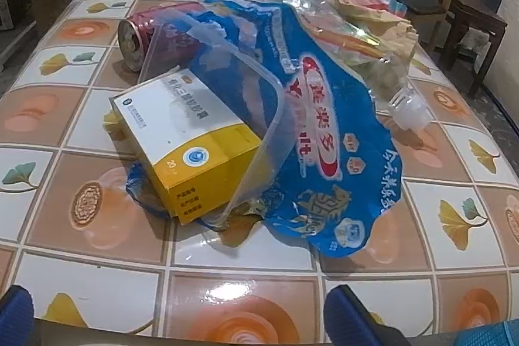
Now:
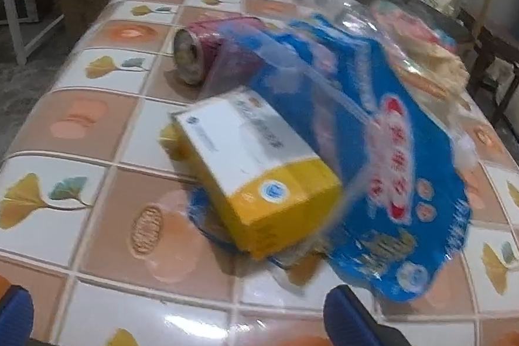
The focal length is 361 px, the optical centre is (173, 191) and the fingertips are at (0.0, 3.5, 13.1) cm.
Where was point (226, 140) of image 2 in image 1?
[156, 116]
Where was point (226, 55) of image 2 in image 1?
[163, 40]
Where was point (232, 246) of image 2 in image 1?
[165, 213]
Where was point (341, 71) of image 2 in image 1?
[260, 39]
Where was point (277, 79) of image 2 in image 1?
[210, 57]
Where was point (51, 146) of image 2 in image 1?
[6, 138]
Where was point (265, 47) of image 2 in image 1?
[194, 28]
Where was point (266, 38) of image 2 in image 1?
[189, 18]
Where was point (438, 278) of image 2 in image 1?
[378, 232]
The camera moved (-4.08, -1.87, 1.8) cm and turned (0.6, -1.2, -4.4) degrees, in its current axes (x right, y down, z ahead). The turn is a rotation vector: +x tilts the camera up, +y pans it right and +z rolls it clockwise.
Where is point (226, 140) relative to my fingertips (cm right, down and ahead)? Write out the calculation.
Same point in image 1: (156, 116)
Lens distortion: small
With the camera's turn undone = (156, 116) rotated by (-0.6, 1.2, 4.4) degrees = (169, 119)
Disparity in x = 169 - 226 = -57 px
Pixels from centre = 169 - 173 = -4 px
Depth = (focal length × move right - pixels from centre × move ahead) / disparity = (361 × (-4.08) - (-4) × 1.8) / (-57) = (-1472.88 - (-7.2)) / (-57) = -1465.68 / (-57) = 25.7 cm
Right of the camera = (x - centre x) × depth / focal length = (226 - 173) × 25.7 / 361 = 3.8 cm
Down from the camera = (y - centre y) × depth / focal length = (140 - 191) × 25.7 / 361 = -3.6 cm
From the fingertips = (right, down, depth) - fingertips = (3.8, -3.6, 25.7) - (0.0, 3.5, 13.1) = (3.8, -7.1, 12.6) cm
Between the fingers? no
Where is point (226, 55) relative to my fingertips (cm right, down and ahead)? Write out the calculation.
Same point in image 1: (163, 40)
Lens distortion: too large to triangulate
Estimated depth ≈ 28.9 cm
Right of the camera ≈ 4.5 cm
Down from the camera ≈ -11.5 cm
From the fingertips = (right, down, depth) - fingertips = (4.5, -11.5, 28.9) - (0.0, 3.5, 13.1) = (4.5, -15.0, 15.8) cm
Between the fingers? no
